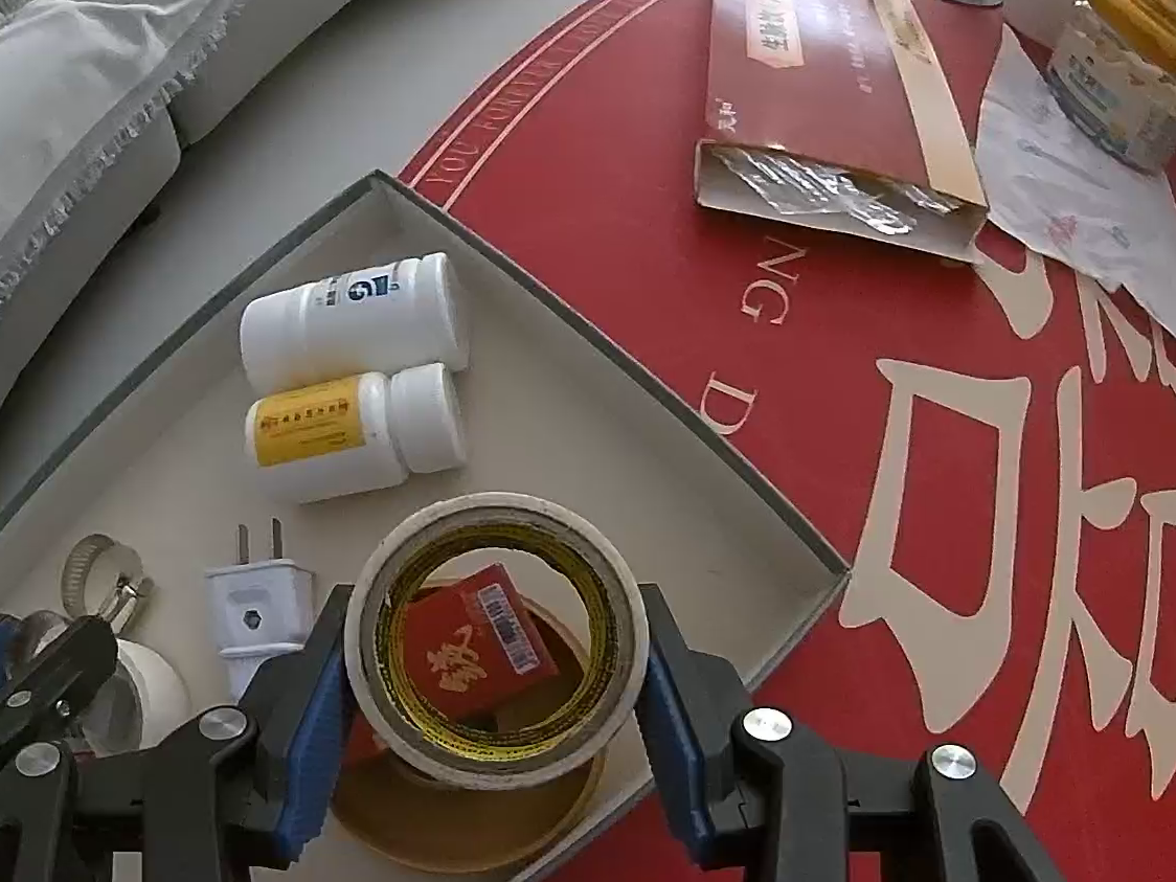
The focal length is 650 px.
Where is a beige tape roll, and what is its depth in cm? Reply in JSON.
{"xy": [464, 755], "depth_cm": 9.3}
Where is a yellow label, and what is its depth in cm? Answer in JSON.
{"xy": [312, 421], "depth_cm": 17.6}
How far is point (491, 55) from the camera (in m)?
1.005
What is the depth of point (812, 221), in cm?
19.9
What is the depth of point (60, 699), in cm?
11.8
